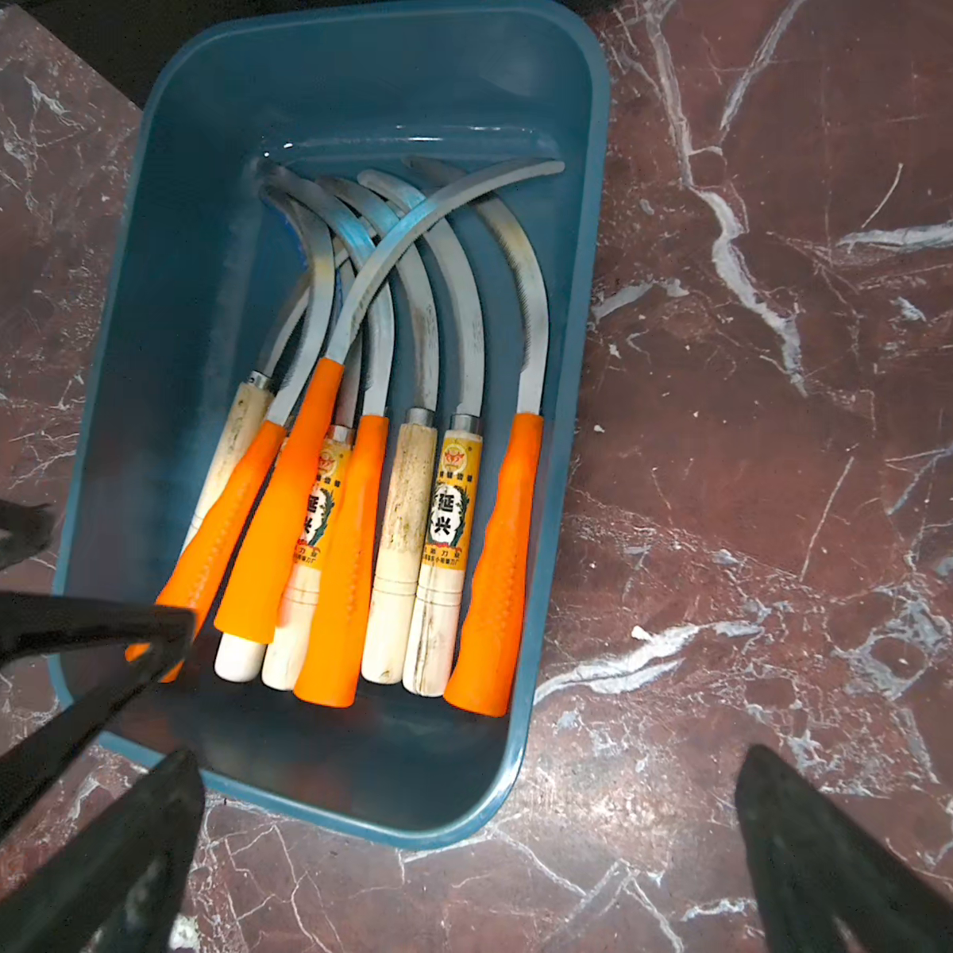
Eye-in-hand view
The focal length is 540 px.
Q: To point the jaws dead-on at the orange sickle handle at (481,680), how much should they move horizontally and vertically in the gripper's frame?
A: right by 6 millimetres and down by 121 millimetres
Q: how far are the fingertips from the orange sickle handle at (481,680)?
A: 182 millimetres
